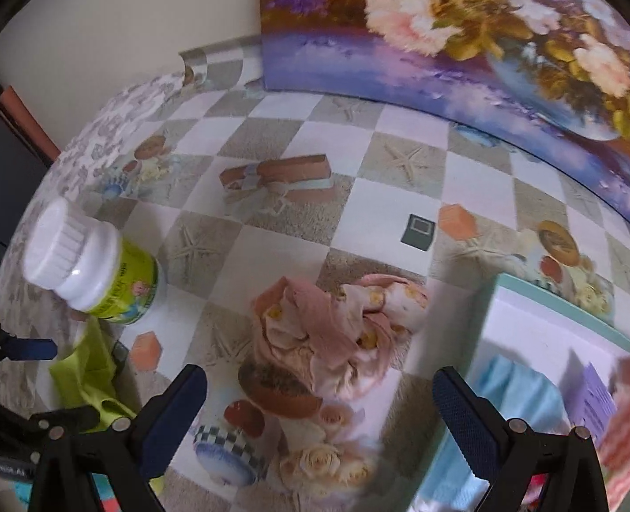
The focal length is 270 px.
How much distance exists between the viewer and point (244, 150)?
8.98 inches

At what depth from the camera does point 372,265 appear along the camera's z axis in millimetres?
167

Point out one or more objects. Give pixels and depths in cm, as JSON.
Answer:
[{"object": "pink cloth", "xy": [333, 329], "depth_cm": 12.0}, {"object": "checkered table", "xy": [404, 192], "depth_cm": 18.8}, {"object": "teal-rimmed tray", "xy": [479, 329], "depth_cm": 11.6}]

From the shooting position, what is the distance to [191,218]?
202 millimetres

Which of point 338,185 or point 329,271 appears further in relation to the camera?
point 338,185

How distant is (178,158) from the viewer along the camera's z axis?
240 mm

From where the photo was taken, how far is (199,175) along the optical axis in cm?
22.3

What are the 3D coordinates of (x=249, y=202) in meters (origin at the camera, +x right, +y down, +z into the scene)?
(-0.050, -0.041, 0.200)

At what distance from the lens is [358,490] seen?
4.29 inches

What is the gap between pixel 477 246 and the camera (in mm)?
163

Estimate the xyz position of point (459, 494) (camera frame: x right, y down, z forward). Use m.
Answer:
(0.073, 0.114, 0.079)

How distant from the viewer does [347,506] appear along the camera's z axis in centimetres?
10.5

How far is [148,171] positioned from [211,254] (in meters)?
0.15

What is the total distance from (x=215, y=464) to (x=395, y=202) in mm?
214

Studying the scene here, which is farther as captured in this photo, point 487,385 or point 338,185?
point 338,185

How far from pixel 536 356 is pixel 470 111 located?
0.22 metres

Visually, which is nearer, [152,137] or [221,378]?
[221,378]

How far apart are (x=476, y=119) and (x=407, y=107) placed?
2.76 inches
